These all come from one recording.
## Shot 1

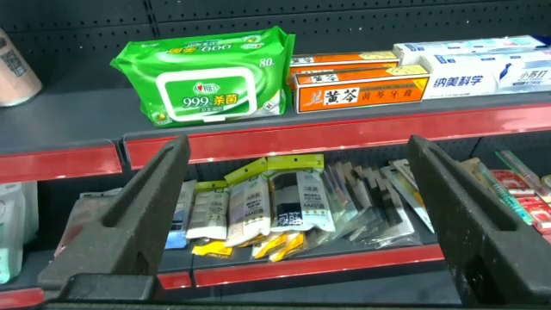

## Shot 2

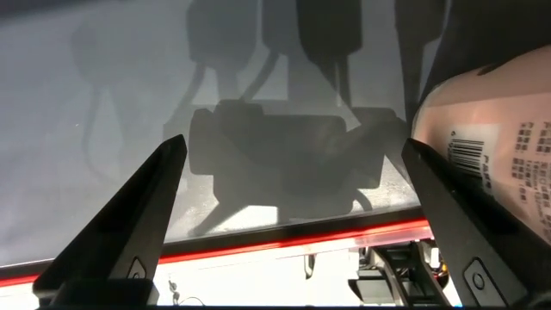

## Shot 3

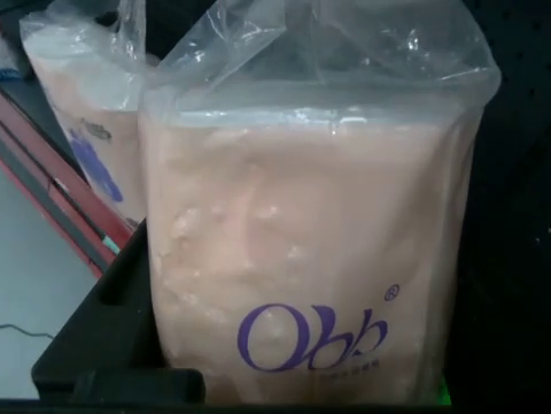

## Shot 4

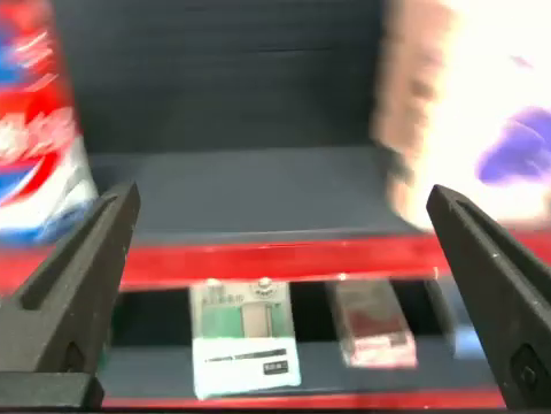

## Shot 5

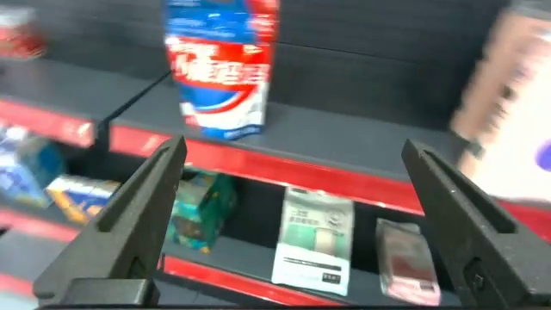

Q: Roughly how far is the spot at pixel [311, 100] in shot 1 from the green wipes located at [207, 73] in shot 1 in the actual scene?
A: approximately 15.3 centimeters
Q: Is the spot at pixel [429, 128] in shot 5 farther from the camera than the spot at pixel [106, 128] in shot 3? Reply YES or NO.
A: YES
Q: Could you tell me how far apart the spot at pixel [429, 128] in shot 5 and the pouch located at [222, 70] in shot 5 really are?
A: approximately 34.5 centimeters
